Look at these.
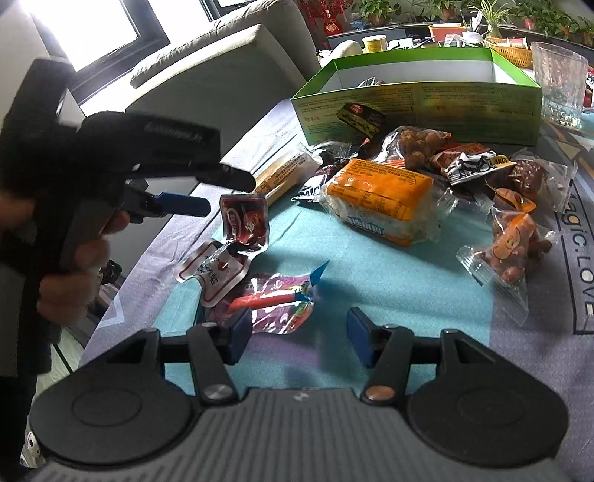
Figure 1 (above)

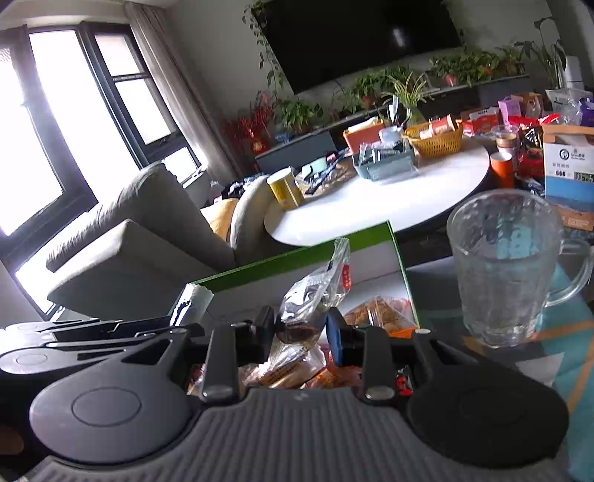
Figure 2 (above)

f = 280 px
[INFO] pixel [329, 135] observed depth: 210.6cm
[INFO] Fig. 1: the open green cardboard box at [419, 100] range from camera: 22.6cm
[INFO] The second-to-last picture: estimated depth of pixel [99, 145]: 9.9cm
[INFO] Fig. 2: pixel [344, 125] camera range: 207.0cm
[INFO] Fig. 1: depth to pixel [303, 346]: 16.4cm
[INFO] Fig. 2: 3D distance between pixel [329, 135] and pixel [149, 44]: 178.7cm
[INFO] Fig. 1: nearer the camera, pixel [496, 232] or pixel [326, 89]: pixel [496, 232]
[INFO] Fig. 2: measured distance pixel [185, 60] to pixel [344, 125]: 158.0cm
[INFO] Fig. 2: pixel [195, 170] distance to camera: 223.4cm
